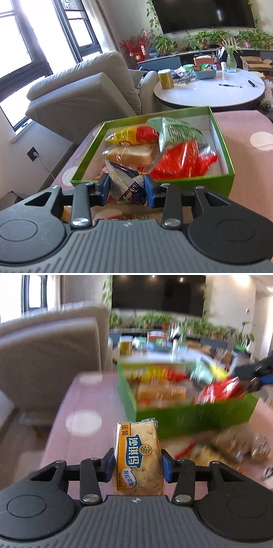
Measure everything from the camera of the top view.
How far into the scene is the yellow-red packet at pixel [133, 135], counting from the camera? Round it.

The camera is 0.33m from the yellow-red packet at pixel [133, 135].

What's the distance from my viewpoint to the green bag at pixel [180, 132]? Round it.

I'd say 0.26m.

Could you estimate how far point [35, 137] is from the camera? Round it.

1.02m or so.

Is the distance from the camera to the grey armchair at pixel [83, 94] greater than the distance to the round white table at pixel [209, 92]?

No

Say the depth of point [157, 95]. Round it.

About 0.90m from the camera.

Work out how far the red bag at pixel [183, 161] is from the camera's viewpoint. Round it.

Looks like 0.21m.

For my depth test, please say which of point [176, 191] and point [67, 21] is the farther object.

The farther one is point [67, 21].

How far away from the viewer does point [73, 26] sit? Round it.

It's about 1.58m away.

